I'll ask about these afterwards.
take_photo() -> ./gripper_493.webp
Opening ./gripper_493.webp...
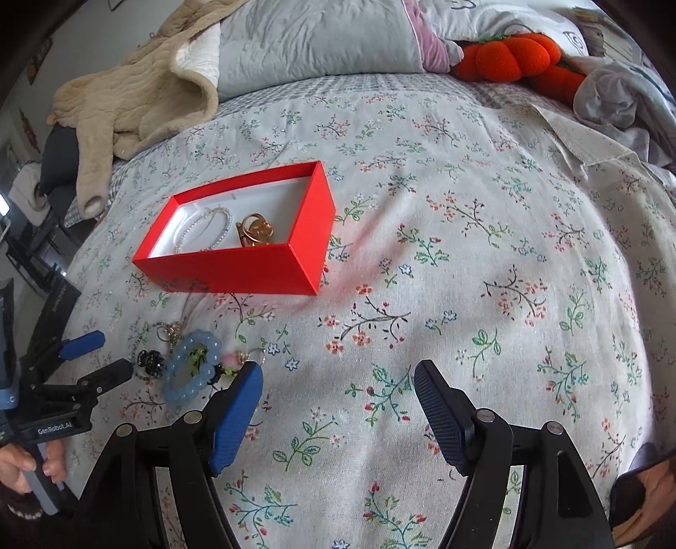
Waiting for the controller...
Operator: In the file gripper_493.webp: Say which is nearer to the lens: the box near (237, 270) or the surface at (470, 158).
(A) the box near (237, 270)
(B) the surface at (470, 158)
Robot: (A)
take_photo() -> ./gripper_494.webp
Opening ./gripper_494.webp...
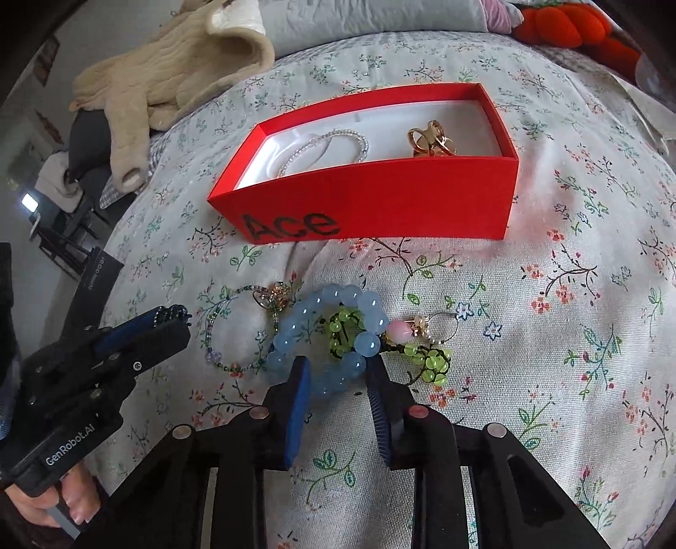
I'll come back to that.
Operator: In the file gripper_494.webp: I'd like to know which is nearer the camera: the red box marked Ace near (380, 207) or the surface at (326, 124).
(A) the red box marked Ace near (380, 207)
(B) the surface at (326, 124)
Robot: (A)
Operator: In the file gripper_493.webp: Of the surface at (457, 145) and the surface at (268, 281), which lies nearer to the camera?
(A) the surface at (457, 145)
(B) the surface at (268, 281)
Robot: (B)
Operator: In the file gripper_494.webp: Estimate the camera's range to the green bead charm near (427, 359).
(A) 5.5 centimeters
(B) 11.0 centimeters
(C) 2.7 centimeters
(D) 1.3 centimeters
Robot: (B)
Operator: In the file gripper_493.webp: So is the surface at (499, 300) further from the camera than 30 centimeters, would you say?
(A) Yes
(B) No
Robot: (B)
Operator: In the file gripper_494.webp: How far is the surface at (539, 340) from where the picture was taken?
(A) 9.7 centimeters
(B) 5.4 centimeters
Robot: (A)
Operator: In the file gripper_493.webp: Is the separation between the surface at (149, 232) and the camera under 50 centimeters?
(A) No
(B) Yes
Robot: (B)
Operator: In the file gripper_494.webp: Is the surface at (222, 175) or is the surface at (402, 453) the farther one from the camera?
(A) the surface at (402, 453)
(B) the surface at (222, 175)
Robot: (B)
